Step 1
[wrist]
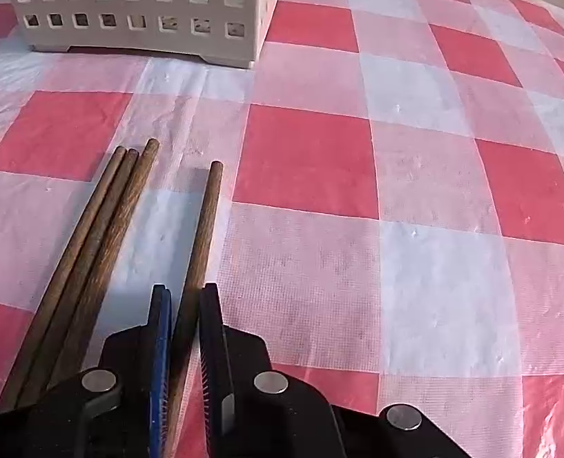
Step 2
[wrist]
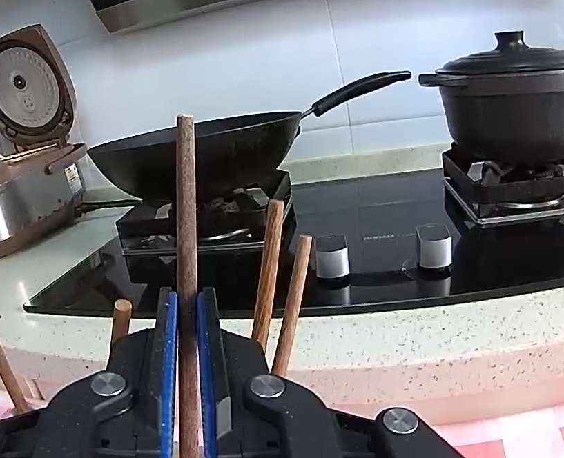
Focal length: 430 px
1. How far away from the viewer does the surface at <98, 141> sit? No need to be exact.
0.90 m
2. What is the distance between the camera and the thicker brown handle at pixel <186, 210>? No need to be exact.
0.13 m
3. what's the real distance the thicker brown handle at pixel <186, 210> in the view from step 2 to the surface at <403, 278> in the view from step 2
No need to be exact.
0.31 m
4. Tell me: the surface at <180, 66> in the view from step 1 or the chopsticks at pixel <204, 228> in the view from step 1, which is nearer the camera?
The chopsticks at pixel <204, 228> in the view from step 1
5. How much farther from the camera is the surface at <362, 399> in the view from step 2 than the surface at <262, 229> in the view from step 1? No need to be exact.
0.15 m
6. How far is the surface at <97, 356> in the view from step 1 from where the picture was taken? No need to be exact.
0.12 m
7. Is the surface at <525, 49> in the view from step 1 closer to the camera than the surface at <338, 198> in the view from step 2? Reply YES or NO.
YES
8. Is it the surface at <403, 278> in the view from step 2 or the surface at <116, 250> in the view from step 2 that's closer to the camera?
The surface at <403, 278> in the view from step 2
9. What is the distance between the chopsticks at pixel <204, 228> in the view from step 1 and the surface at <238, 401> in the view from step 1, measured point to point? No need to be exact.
0.08 m
